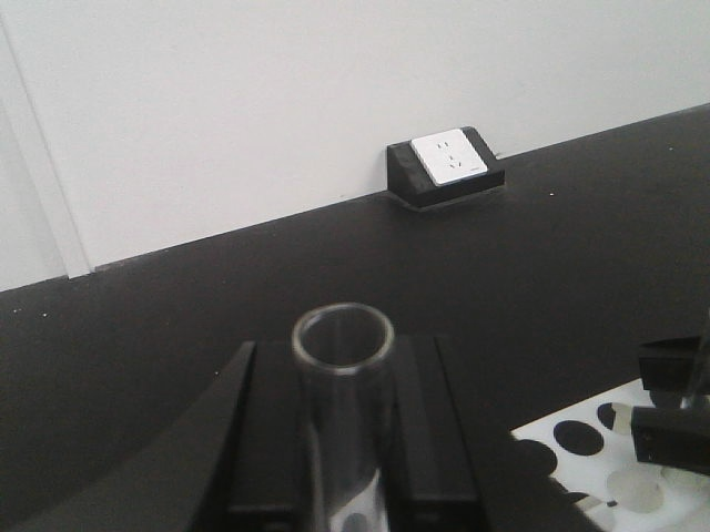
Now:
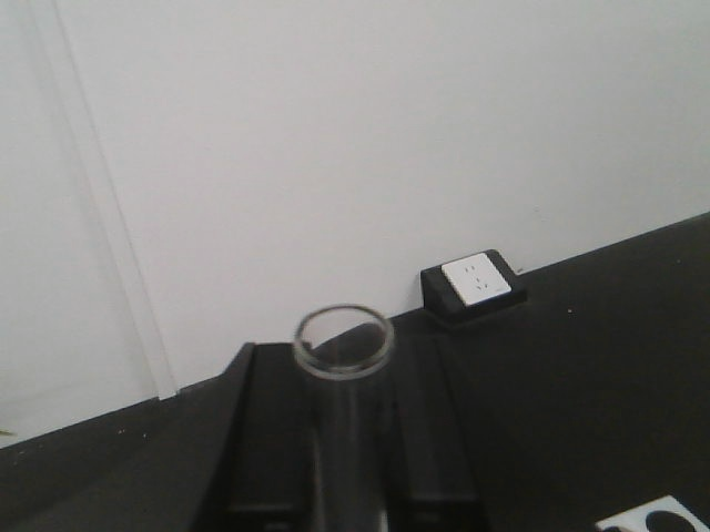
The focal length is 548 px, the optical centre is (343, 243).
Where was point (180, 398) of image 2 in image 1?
[93, 276]
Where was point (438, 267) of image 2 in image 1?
[407, 143]
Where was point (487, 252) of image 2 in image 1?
[464, 128]
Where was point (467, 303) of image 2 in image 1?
[437, 182]
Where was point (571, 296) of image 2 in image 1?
[554, 181]
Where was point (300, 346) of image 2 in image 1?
on the gripper
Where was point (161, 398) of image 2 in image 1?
[71, 276]
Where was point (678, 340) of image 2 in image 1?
[674, 224]
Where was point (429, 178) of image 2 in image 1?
[402, 31]
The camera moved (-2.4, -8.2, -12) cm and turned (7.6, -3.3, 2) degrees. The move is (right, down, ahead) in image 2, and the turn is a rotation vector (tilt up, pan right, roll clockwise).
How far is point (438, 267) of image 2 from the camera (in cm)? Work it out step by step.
Same point in image 1: (407, 143)
Lens distortion: small
Without the rotation = (407, 143) rotated by (-7.6, 3.3, -2) degrees = (436, 214)
Disparity in y = 214 - 267 = -53 px
Pixels from centre = 214 - 243 = -29 px
Depth = (focal length × move down - pixels from centre × move ahead) / disparity = (548 × (-8.2) - (-29) × (-12)) / (-53) = (-4493.6 - 348) / (-53) = -4841.6 / (-53) = 91.4 cm
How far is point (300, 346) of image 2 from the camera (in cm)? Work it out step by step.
Same point in image 1: it moves with the camera, so can't triangulate
Estimated depth ≈ 9.9 cm
